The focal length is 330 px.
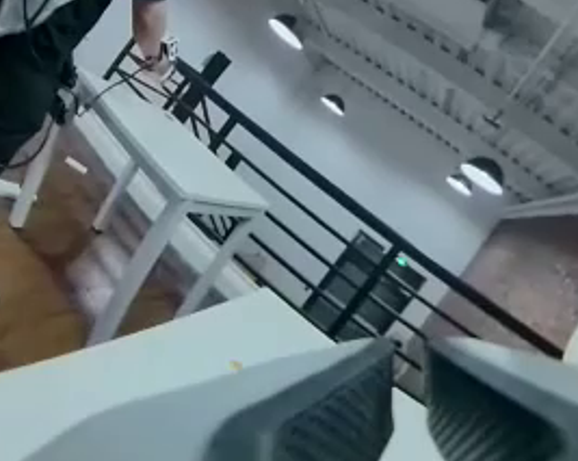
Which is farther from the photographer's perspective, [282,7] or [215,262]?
[282,7]

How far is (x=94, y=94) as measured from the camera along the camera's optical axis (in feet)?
3.604

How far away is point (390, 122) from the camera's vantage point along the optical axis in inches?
174.18

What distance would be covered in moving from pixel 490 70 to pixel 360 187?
2418mm

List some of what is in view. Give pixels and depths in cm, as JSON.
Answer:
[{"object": "table", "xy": [120, 379], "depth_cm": 33.2}]

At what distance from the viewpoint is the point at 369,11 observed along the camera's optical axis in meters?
3.113

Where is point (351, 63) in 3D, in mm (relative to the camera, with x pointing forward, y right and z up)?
(4261, 813, 2403)

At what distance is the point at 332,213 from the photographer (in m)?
4.981

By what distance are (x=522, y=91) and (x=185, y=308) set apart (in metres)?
3.374

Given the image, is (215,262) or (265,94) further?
(265,94)

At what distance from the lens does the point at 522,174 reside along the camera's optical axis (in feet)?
12.144

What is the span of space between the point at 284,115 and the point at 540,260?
410.0 centimetres

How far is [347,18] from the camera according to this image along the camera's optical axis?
10.693 ft

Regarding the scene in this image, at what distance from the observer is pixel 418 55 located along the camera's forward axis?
2.949 m

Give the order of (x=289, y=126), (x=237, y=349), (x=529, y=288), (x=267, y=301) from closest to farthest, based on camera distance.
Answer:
1. (x=237, y=349)
2. (x=267, y=301)
3. (x=529, y=288)
4. (x=289, y=126)

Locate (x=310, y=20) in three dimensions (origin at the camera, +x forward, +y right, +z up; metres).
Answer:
(4.406, 0.177, 3.186)

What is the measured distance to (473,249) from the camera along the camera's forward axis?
4054mm

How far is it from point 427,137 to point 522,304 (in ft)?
8.577
